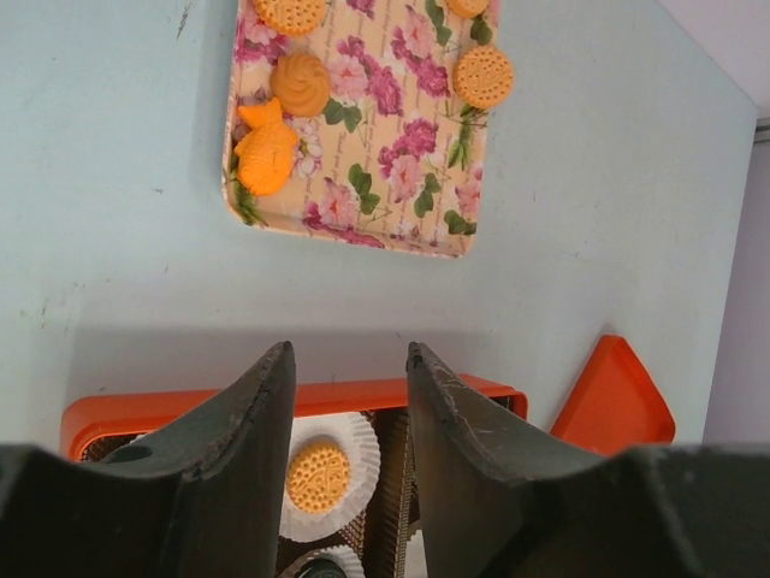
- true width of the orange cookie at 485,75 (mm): 47
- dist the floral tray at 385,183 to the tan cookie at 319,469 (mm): 210
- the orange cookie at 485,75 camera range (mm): 407
